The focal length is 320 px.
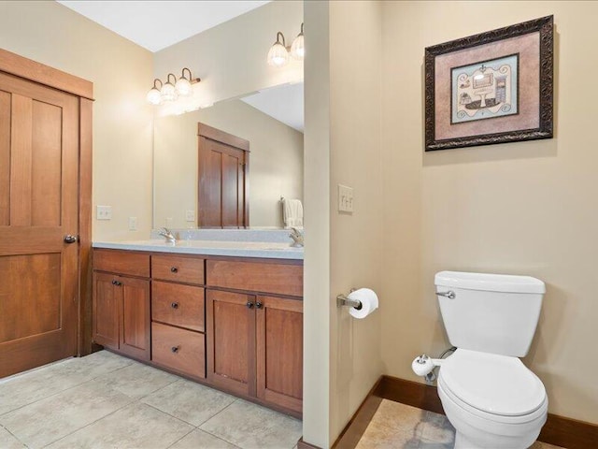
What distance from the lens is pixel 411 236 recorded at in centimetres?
171

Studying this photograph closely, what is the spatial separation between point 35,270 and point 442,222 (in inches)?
98.8

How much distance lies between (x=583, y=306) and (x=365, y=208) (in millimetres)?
1002

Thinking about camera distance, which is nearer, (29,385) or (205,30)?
(29,385)

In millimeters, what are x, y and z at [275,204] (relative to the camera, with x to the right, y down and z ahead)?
(-163, -137, 2172)

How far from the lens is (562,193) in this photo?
54.5 inches

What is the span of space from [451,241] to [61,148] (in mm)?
2535

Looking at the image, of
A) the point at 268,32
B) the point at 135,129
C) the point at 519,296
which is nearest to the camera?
the point at 519,296

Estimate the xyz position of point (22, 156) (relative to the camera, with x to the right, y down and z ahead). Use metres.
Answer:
(-1.72, -0.42, 1.98)

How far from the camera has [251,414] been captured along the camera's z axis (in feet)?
5.24

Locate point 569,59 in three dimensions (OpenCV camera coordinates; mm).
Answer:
(1164, -710, 1368)

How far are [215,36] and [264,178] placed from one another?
1.20 metres

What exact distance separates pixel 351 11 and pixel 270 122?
3.13 ft

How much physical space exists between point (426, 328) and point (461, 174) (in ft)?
2.67

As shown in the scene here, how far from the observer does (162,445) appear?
137 centimetres

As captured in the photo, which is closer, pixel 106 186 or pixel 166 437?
pixel 166 437

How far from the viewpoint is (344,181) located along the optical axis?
4.31 ft

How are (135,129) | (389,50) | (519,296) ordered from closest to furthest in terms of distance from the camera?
(519,296), (389,50), (135,129)

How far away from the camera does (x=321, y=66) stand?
1.20 metres

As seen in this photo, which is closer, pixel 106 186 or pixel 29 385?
pixel 29 385

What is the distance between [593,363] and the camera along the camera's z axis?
1.34 meters

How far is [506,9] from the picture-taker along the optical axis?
1.48m

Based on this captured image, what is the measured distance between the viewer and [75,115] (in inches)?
88.1
